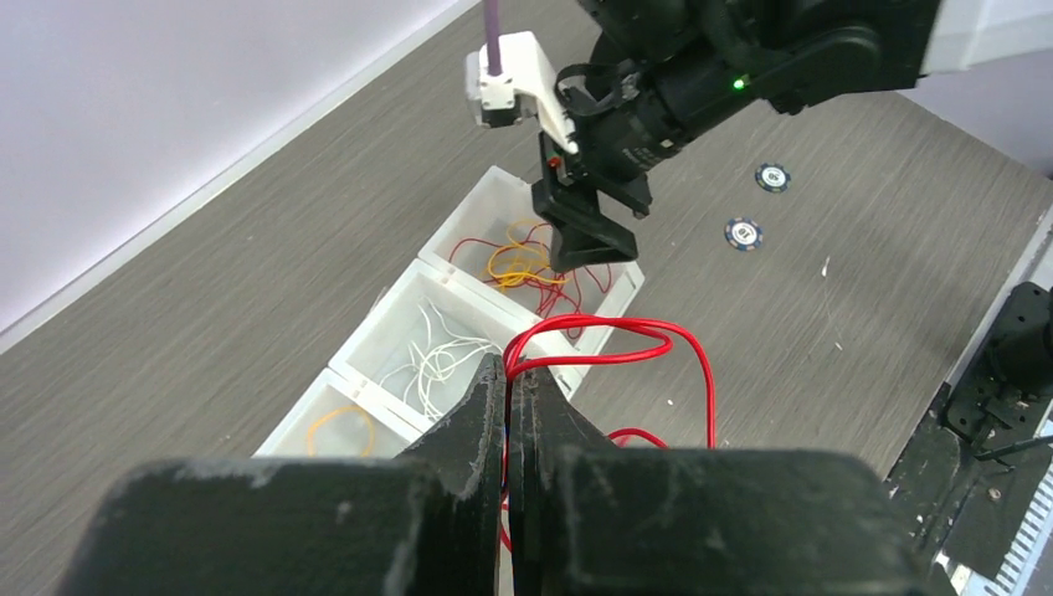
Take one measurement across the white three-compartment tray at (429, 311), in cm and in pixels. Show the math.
Physical size ≈ 12.1 cm
Edges: (380, 404), (472, 291)
Apparent size = √((472 − 380)² + (404 − 291)²) = 146 px
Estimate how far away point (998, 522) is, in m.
0.473
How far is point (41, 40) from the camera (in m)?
0.419
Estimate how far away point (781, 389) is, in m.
0.520
